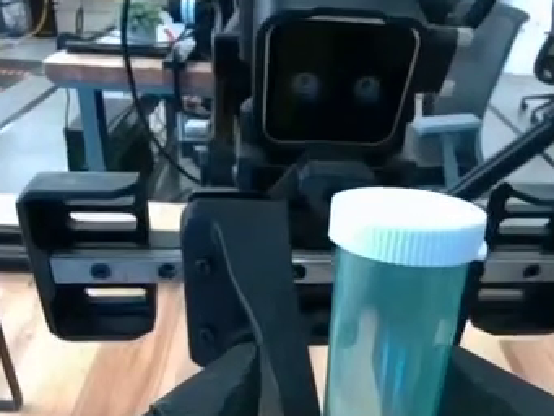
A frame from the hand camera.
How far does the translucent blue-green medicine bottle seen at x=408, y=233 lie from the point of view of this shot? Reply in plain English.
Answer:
Close to 3.3 inches.
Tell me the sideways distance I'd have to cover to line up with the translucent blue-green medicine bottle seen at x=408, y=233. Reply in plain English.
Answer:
Should be 0.2 inches to the right.
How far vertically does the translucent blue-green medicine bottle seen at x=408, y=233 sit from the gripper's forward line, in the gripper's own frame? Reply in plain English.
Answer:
Move 1.3 inches up.
